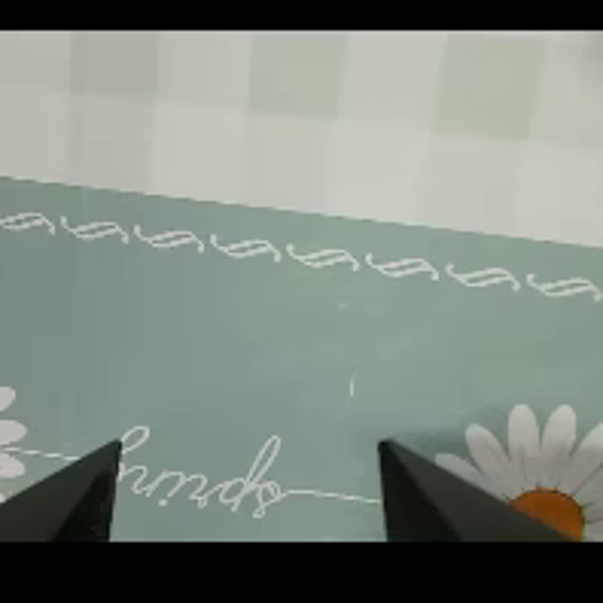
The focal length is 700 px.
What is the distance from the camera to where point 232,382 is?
34.3 cm

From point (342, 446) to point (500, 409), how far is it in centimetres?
7.8

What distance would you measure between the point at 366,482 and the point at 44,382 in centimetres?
17.2

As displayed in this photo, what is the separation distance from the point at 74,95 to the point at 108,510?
0.21 metres

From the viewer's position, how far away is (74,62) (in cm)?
30.9

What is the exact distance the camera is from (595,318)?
13.07 inches

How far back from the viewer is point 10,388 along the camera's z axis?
0.35 meters

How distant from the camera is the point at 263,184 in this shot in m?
0.32

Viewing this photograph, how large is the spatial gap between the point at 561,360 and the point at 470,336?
0.04 m

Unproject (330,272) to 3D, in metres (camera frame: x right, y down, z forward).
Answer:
(0.013, -0.013, 0.329)

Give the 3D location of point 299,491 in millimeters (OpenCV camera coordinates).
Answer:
(-1, 97, 355)

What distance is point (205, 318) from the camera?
0.34 m

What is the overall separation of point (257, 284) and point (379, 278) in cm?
5.7

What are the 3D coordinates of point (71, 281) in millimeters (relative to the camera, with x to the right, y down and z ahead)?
(-112, -10, 334)

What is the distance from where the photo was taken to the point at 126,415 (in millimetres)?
348

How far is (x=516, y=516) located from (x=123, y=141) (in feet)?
0.79

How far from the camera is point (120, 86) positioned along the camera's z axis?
0.31 metres

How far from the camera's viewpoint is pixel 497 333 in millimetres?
334
